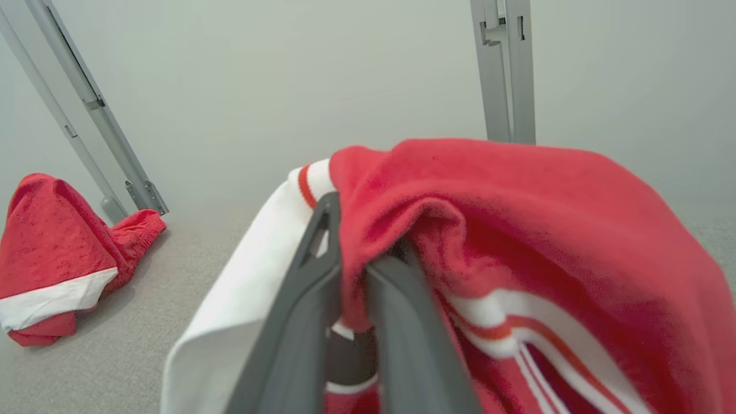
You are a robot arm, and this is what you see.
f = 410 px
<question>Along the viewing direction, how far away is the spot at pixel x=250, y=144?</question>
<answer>93.2cm</answer>
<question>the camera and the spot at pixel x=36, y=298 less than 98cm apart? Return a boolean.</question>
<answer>True</answer>
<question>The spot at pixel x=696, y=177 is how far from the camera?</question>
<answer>62.3cm</answer>
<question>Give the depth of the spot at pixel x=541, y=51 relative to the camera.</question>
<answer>60.3cm</answer>
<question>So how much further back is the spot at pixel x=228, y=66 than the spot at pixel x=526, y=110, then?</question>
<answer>16.9cm</answer>
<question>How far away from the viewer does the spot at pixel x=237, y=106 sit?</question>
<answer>88.0cm</answer>
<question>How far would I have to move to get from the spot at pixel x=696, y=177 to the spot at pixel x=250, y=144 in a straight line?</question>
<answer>81.3cm</answer>
